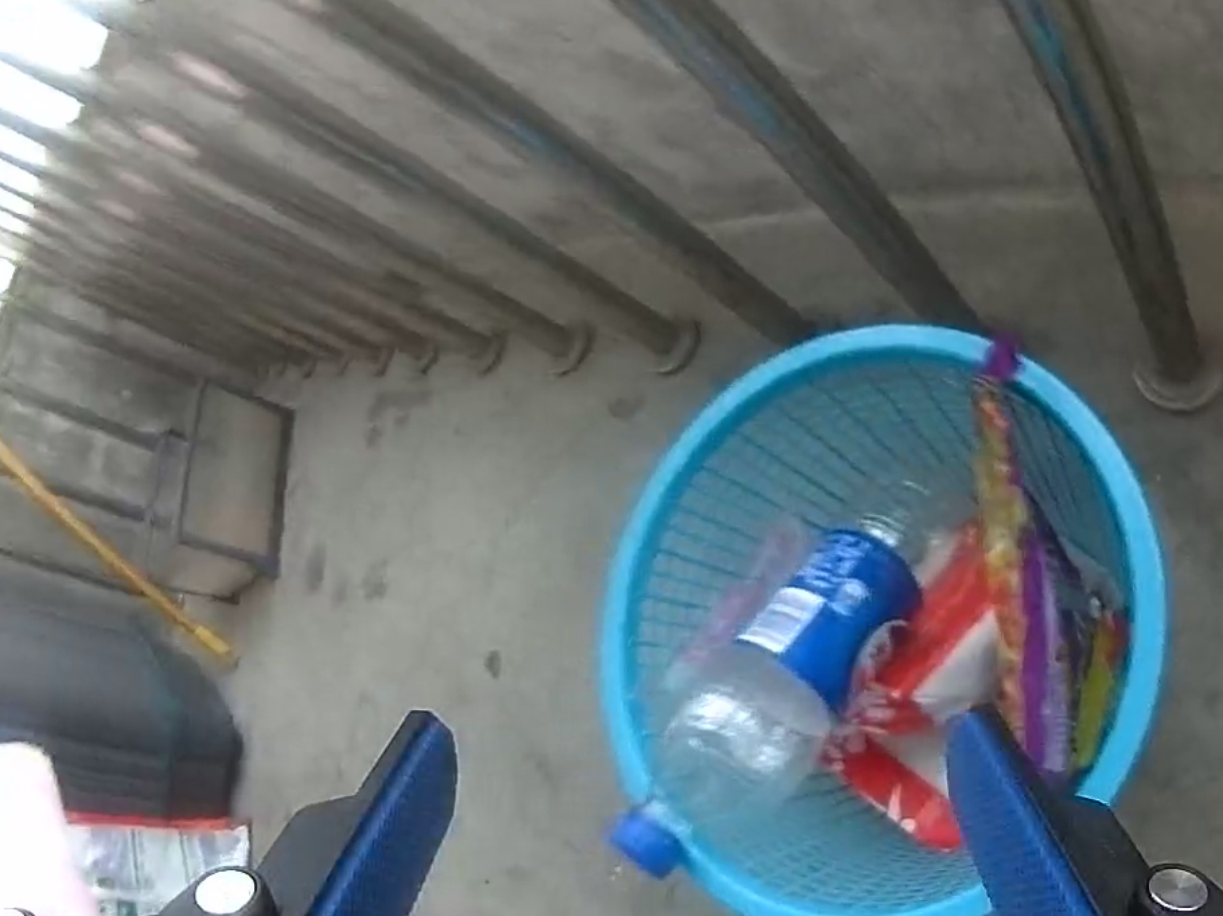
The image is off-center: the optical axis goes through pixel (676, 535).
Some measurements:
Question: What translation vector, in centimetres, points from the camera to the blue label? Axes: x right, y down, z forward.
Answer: (5.3, 4.7, 36.1)

